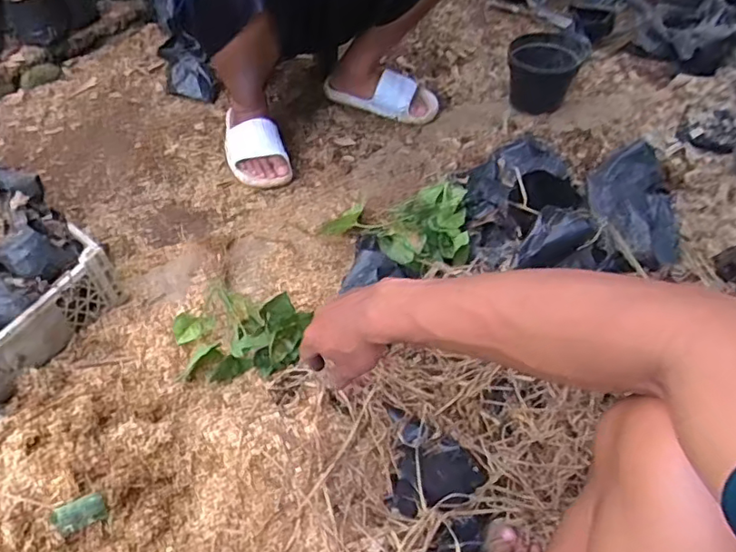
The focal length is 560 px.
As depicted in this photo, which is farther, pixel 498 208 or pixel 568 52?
pixel 568 52

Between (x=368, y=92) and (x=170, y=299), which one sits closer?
(x=170, y=299)

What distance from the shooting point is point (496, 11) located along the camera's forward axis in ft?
6.152

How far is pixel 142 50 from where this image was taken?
4.969 feet

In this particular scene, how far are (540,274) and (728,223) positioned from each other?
906mm

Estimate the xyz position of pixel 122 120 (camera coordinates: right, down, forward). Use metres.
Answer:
(-0.593, -0.376, 1.333)

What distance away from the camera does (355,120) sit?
1374mm

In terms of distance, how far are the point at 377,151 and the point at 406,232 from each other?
38.9 centimetres

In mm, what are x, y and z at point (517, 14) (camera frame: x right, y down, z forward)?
(482, -848, 1857)

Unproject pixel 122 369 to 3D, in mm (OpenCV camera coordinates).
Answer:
(-372, 141, 837)

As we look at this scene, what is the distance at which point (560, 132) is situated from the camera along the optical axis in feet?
4.488

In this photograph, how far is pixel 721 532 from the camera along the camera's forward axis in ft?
0.953

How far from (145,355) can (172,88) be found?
0.816m

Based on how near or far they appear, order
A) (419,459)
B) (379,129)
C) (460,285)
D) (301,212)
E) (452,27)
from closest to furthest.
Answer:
(460,285) < (419,459) < (301,212) < (379,129) < (452,27)

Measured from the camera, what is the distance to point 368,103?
54.12 inches

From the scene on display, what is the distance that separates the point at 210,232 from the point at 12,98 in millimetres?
707

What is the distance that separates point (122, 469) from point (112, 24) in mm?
1310

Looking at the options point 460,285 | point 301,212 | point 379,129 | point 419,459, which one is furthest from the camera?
point 379,129

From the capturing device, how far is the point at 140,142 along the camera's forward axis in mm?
1277

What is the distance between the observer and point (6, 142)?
48.53 inches

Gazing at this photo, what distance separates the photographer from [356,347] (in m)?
0.514

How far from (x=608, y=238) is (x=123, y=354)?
75.8cm

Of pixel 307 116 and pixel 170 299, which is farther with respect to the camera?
pixel 307 116
